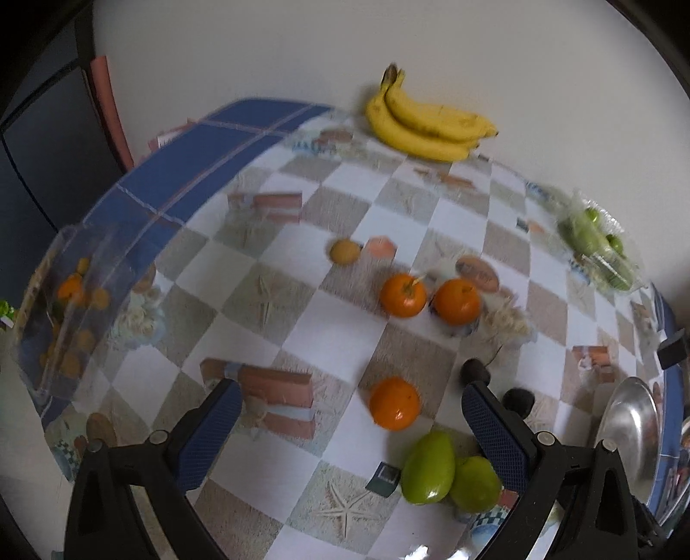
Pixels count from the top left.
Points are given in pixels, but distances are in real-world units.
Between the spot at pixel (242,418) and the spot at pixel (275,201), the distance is 22 cm.
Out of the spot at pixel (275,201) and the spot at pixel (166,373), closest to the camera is the spot at pixel (166,373).
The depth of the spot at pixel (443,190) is 31 cm.
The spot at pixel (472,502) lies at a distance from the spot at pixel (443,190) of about 34 cm.
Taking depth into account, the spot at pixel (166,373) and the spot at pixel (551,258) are 45 cm apart.
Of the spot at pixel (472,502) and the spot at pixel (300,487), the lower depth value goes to the spot at pixel (472,502).
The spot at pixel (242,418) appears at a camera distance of 17 cm.
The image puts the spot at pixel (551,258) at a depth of 27 cm.
